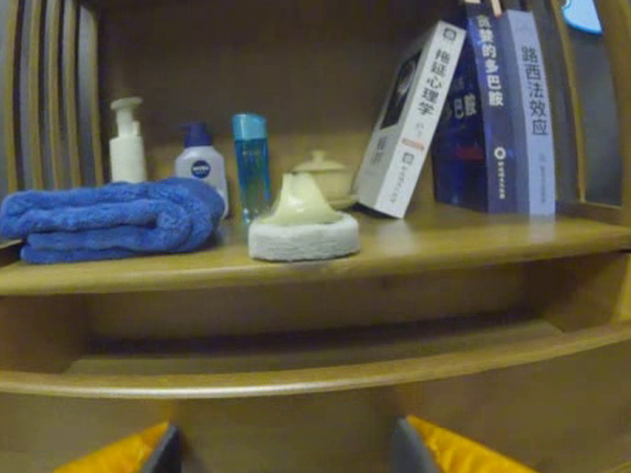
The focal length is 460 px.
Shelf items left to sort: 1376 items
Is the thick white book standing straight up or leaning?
leaning to the right
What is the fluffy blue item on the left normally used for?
drying the body or hands
Find the distance between the point @ (304, 228) and the camera. (in m) Number only.
0.287
Could you estimate how far point (453, 412) is from the camera in m? Number only.
0.146
Which one is less deep in the scene, the folded blue towel @ (111, 221) or point (268, 23)?
folded blue towel @ (111, 221)
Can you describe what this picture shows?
A wooden shelf holds a blue towel, some bottles, a cream-coloured object on a pale round pad, a small lidded pot and several books, with two orange gripper tips at the bottom edge.
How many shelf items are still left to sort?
There are 1376 items left to sort.
